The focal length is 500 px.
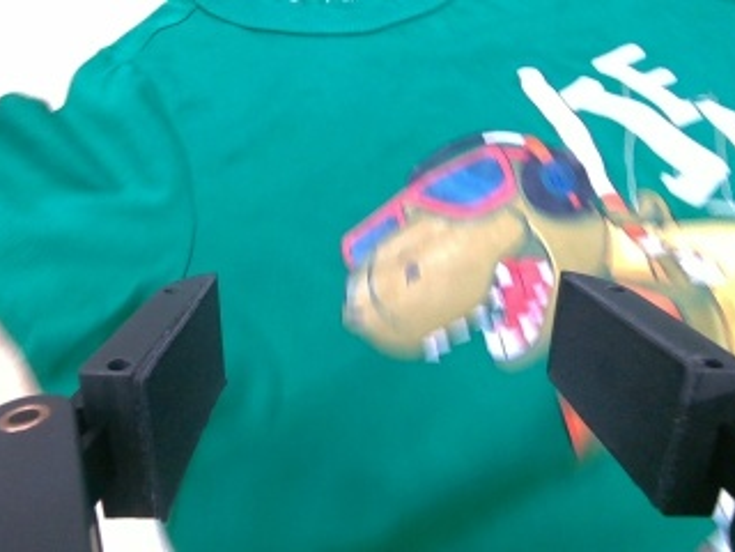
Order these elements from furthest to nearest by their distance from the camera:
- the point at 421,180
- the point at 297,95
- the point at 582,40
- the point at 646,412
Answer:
the point at 582,40 > the point at 297,95 > the point at 421,180 > the point at 646,412

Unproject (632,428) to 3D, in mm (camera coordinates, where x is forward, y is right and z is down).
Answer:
(77, 40, 23)

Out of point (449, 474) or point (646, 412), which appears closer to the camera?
point (646, 412)

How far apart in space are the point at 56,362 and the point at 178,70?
5.53 inches

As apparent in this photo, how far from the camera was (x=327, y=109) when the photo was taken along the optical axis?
0.21 m

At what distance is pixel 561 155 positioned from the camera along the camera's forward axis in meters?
0.20

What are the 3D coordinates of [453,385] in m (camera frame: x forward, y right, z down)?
(0.148, 0.025, 0.032)

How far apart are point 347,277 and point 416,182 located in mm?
49

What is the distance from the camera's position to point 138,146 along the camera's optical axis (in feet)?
0.64

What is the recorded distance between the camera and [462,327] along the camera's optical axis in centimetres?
15.7

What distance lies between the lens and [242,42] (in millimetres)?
232

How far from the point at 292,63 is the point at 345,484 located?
181 millimetres

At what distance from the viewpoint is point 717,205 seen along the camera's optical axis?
186 mm

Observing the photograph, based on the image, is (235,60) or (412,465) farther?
(235,60)

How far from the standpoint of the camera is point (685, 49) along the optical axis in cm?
23.5

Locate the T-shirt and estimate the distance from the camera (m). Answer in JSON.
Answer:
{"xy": [274, 173], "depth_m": 0.191}

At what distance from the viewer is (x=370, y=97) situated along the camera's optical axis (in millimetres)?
216

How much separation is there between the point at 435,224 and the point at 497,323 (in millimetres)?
42
